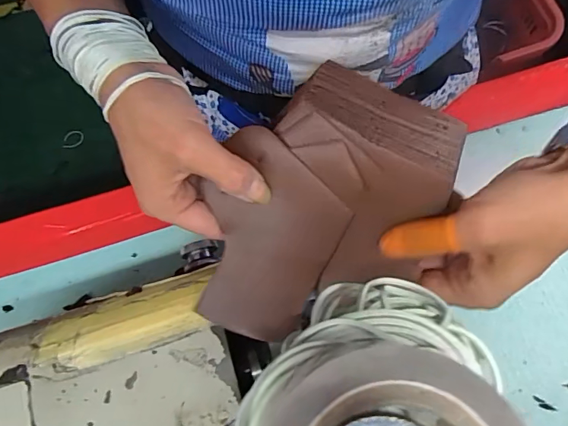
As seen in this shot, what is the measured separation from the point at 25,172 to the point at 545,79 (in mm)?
1335

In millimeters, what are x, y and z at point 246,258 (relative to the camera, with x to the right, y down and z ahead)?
(-25, 30, 302)

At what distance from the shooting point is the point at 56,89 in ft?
4.88

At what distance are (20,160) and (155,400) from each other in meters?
1.31

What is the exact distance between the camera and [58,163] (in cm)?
137.2

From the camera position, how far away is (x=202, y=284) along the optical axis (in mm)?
320

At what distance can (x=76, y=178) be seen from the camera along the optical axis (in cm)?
136.1

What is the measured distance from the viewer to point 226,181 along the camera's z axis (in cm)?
26.4

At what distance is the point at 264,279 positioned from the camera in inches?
11.88

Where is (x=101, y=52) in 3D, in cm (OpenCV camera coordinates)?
(-10.5, -9.2, 26.1)

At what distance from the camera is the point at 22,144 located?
140.2cm

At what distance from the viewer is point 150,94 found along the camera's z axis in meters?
0.26

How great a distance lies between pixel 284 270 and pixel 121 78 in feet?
0.51

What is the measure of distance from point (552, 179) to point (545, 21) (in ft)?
3.51

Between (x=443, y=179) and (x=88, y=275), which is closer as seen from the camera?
(x=443, y=179)

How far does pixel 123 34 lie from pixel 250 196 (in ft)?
0.42

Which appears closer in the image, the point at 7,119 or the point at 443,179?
the point at 443,179

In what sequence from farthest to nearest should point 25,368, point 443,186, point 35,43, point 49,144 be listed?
point 35,43
point 49,144
point 25,368
point 443,186

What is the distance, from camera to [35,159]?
136.1cm

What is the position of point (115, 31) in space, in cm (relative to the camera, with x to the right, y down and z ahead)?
(-10.3, -11.2, 27.8)

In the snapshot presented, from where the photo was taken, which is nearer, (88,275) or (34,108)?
(88,275)

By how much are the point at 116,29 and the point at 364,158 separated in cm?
17.1

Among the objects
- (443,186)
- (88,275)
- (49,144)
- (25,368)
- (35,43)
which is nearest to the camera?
(443,186)
